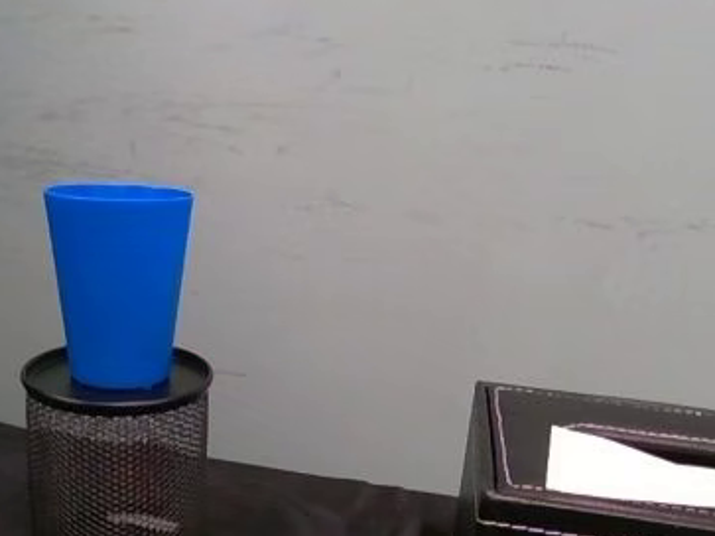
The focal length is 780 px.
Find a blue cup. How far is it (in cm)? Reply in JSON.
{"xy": [117, 235], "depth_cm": 30.1}
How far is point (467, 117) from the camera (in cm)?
67.6
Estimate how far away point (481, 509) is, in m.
0.258
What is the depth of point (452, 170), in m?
0.691
